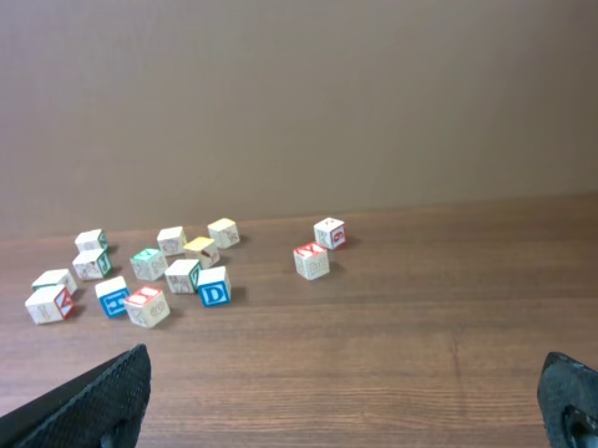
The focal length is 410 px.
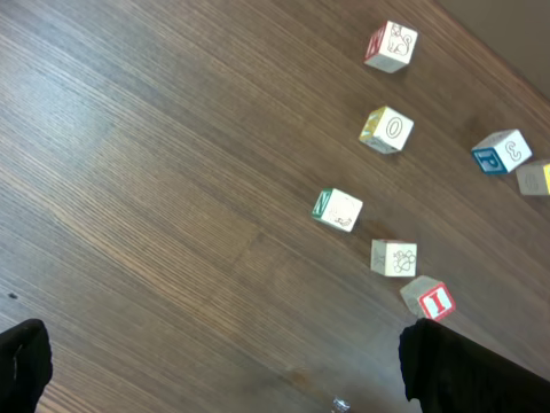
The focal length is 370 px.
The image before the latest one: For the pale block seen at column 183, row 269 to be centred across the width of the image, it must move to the right.
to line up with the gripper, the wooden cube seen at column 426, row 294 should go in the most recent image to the left.
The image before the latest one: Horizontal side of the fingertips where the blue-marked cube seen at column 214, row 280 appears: left
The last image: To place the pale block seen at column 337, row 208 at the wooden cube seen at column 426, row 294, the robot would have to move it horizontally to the right in the image.
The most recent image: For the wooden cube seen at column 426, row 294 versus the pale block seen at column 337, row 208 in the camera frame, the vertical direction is down.
